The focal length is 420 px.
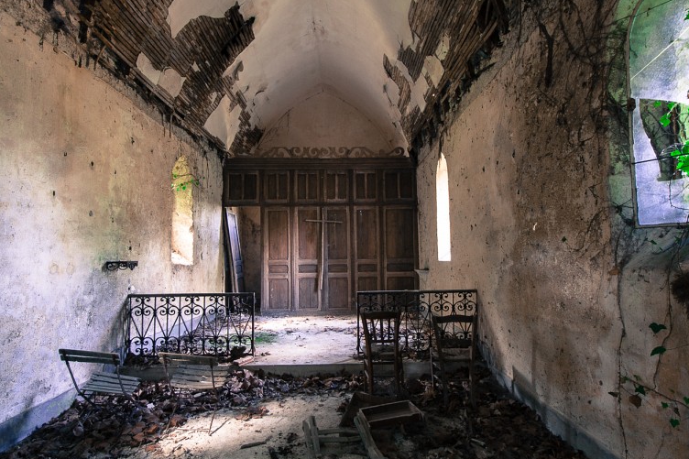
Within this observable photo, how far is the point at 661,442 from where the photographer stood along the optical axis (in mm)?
2423

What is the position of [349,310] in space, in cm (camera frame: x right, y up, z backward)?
(13, -202, -1052)

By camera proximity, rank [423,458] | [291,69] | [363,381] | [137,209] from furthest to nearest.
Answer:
1. [291,69]
2. [137,209]
3. [363,381]
4. [423,458]

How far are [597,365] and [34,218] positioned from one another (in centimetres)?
503

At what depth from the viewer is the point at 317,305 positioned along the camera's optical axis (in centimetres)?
1047

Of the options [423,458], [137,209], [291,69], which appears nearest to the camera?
[423,458]

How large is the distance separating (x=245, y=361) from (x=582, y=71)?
16.6 feet

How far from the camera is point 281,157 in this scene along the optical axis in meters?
10.9

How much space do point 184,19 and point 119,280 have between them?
12.2 feet

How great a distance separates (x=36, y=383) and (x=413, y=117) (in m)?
7.20

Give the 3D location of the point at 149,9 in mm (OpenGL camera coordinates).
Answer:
(-2411, 2730, -5230)

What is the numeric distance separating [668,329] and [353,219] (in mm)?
8399

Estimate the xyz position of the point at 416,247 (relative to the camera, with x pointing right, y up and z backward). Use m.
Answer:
(1.80, -0.45, -10.43)

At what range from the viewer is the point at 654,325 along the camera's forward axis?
2.41 meters

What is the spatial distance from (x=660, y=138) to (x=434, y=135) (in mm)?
5344

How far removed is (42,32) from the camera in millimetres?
4199

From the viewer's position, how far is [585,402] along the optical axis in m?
3.13

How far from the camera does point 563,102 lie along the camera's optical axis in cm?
333

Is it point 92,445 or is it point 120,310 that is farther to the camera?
point 120,310

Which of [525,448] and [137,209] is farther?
[137,209]

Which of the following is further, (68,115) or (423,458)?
(68,115)

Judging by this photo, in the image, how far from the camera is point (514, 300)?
439 cm

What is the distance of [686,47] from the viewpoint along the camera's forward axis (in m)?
2.66
